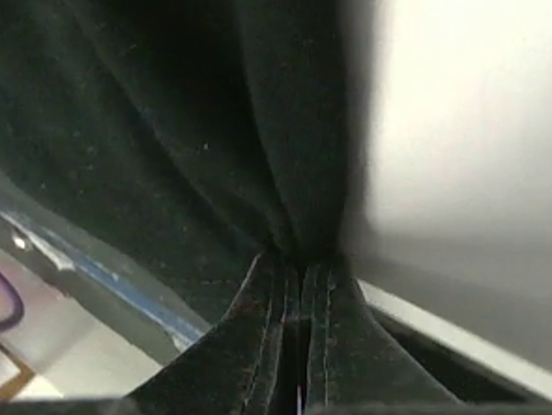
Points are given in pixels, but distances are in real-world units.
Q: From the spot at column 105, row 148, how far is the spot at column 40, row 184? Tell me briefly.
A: Roughly 6.1 centimeters.
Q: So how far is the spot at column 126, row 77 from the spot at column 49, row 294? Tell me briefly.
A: Roughly 27.5 centimeters.
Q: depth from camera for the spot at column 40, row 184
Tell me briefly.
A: It's about 24.0 centimeters away.
